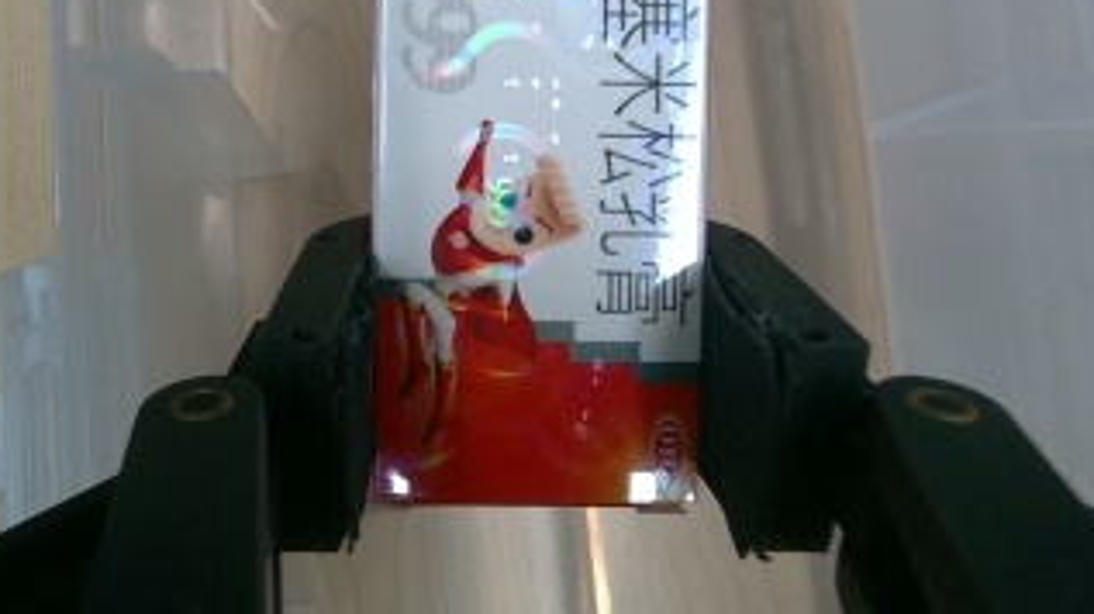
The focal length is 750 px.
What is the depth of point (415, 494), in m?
0.086
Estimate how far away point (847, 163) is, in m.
0.234
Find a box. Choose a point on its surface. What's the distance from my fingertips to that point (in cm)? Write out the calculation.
Where the fingertips would meet: pixel (520, 270), depth ~ 11.2 cm
Box: pixel (540, 32), depth ~ 8.5 cm
Ahead = object depth - fingertip depth = 8.5 - 11.2 = -2.7 cm
Right of the fingertips ~ 0.0 cm
Down from the fingertips ~ -2.8 cm
Straight-line distance = sqrt(ahead**2 + right**2 + down**2) = sqrt((-2.7)**2 + 0.0**2 + (-2.8)**2) = 3.9 cm
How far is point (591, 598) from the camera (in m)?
0.215
